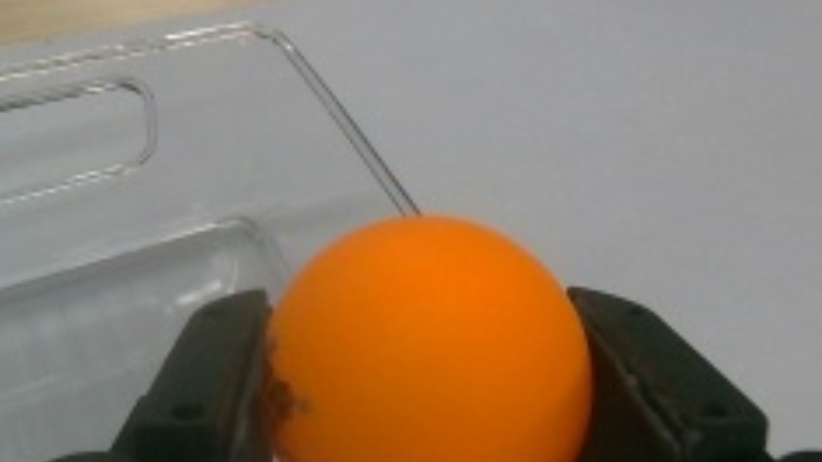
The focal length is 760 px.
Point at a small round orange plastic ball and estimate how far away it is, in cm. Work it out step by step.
Location: (428, 351)
Edges: (267, 383), (589, 383)
Span in the image = 589 - 267 = 322 px
True span ≈ 3.3 cm
Depth = focal length · true span / span in the image = 760 · 3.3 / 322 = 7.8 cm
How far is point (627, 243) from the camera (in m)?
0.29
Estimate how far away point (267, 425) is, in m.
0.08
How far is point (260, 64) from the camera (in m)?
0.32
